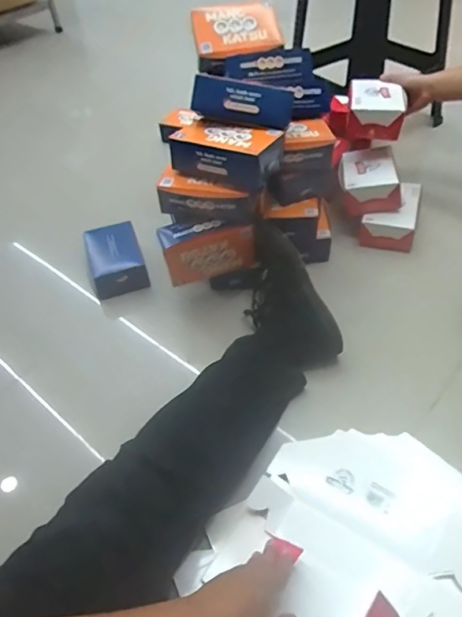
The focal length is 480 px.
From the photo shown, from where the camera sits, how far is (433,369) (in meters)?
0.844

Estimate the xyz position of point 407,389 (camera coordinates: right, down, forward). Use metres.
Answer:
(0.298, 0.136, 0.819)

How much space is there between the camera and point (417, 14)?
1236 mm

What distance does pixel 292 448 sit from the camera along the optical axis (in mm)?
726

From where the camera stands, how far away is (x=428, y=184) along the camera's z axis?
5.146ft

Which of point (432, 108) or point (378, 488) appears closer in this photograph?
point (378, 488)

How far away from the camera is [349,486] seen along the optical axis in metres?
0.676

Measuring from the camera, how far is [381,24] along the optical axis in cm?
119.5

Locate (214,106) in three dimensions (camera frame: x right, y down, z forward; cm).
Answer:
(-3.0, -35.9, 86.2)

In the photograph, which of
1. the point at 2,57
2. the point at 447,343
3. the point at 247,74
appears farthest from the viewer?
the point at 2,57

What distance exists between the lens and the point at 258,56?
3.254 feet

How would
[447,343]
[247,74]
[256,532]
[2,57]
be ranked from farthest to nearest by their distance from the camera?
1. [2,57]
2. [247,74]
3. [447,343]
4. [256,532]

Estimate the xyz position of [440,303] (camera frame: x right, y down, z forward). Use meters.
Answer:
(0.409, -0.010, 0.947)

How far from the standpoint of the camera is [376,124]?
40.36 inches

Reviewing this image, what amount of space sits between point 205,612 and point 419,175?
4.837ft

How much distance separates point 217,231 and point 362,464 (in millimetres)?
463

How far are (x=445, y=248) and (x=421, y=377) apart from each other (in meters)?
0.358

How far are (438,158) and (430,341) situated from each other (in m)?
0.881

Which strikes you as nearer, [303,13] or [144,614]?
[144,614]

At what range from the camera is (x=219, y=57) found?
3.289 feet

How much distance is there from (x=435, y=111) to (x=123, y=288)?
1.088 m

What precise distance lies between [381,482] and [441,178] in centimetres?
119.9

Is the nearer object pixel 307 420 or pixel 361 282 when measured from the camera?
pixel 307 420
